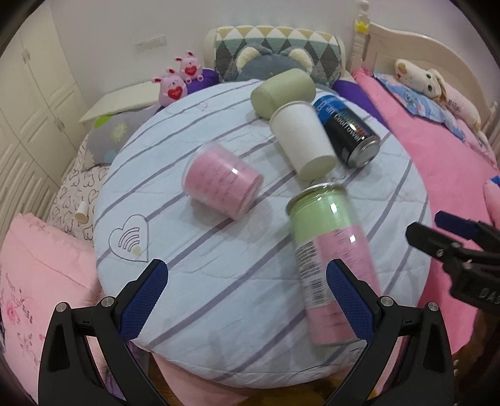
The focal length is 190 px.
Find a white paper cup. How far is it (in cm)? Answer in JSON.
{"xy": [303, 140], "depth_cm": 20.7}
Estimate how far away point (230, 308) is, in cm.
16.4
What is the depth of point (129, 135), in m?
0.81
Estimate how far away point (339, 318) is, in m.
0.11
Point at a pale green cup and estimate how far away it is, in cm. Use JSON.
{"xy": [281, 87], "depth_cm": 26.6}
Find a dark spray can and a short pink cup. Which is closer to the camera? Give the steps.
Dark spray can: pixel (350, 134), depth ≈ 21.4 cm
Short pink cup: pixel (222, 184), depth ≈ 17.9 cm
Depths: 17.9 < 21.4
Closer: short pink cup
